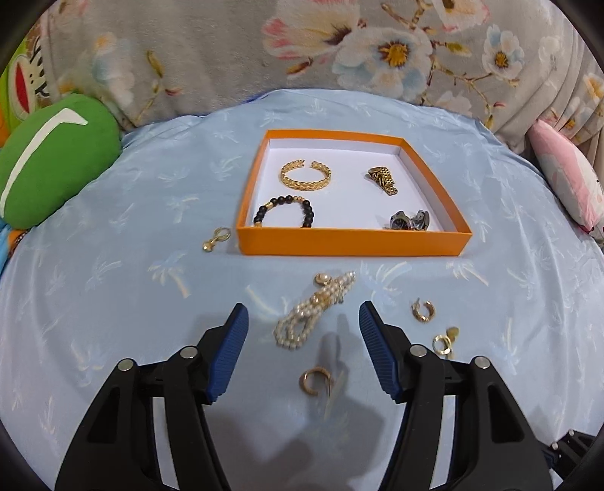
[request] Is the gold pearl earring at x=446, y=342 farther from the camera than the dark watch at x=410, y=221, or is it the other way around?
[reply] The dark watch
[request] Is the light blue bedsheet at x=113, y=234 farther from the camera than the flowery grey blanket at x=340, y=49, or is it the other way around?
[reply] The flowery grey blanket
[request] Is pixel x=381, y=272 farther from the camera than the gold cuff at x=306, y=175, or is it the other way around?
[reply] The gold cuff at x=306, y=175
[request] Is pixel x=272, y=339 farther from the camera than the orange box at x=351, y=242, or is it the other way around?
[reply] The orange box at x=351, y=242
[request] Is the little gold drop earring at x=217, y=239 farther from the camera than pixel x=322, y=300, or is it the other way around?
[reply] The little gold drop earring at x=217, y=239
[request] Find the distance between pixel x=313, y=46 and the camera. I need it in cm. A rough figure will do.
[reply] Around 32 cm
